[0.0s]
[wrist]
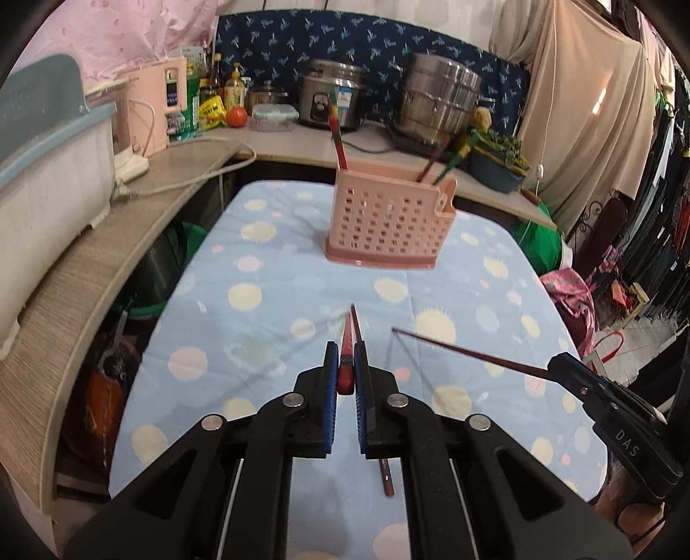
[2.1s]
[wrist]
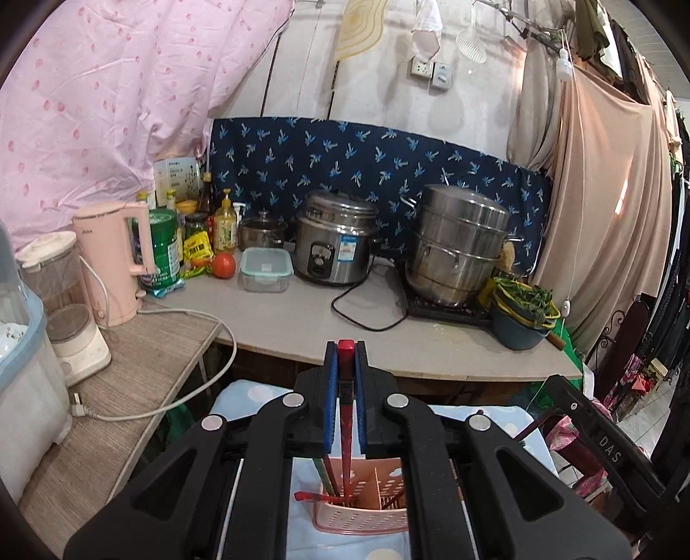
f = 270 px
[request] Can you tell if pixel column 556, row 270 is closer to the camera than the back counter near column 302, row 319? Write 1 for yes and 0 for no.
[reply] 0
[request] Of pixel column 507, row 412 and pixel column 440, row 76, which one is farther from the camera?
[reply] pixel column 440, row 76
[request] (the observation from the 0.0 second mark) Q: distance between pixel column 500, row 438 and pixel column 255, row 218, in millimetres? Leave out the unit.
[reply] 480
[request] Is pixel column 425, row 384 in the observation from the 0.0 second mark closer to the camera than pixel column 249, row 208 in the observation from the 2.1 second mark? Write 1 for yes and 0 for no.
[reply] 1
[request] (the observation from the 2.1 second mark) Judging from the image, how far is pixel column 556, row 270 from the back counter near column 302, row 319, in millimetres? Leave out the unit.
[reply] 1019
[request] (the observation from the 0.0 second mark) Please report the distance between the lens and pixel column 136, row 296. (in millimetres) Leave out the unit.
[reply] 434
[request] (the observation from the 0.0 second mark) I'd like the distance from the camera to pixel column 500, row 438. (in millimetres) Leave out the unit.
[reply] 55
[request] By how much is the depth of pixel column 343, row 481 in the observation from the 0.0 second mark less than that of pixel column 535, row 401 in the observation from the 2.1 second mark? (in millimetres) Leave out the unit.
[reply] 554
